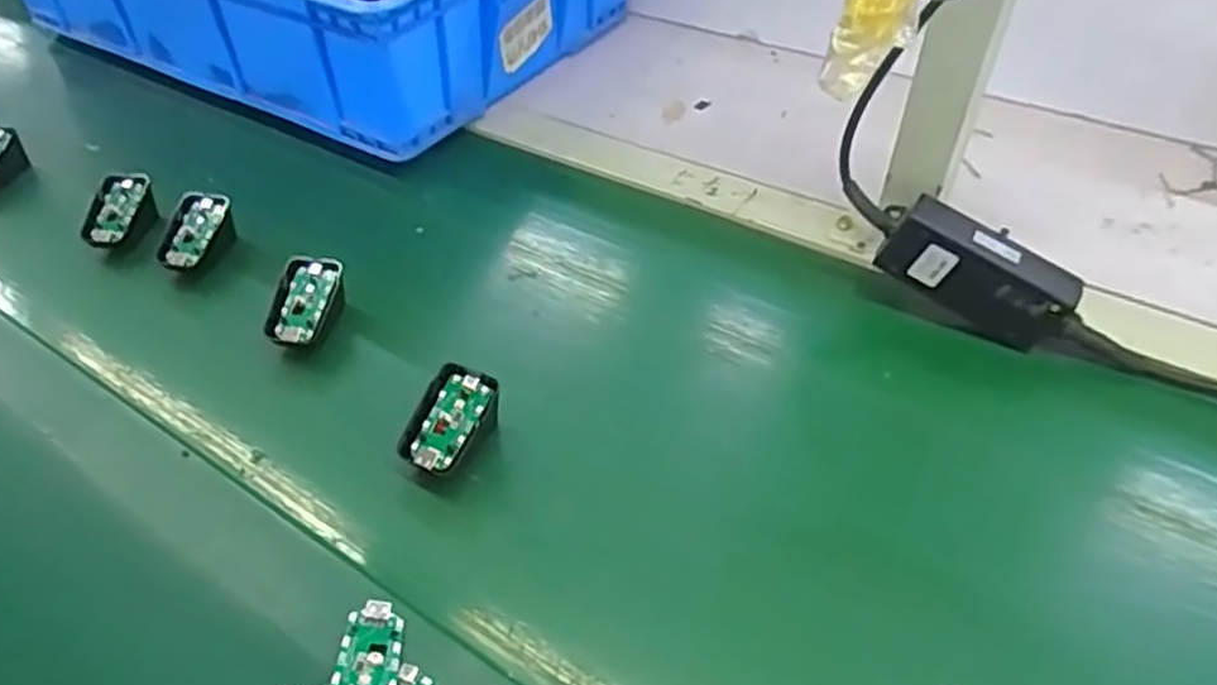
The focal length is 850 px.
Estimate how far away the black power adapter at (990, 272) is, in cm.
55.4
